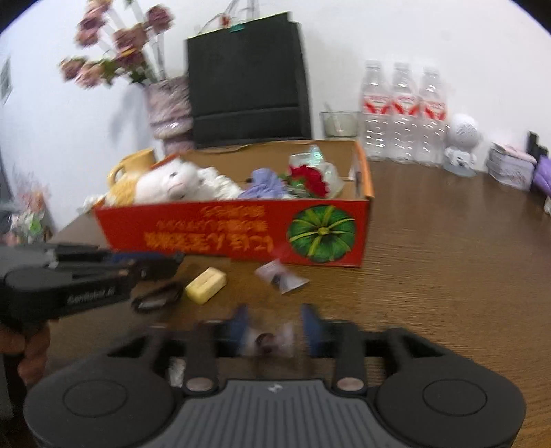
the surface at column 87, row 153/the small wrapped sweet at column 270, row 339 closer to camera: small wrapped sweet at column 270, row 339
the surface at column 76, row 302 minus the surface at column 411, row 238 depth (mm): -158
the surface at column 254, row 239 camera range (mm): 235
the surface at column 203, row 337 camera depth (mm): 80
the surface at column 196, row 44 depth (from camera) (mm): 402
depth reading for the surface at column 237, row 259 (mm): 258
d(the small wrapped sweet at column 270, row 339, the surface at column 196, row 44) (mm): 580
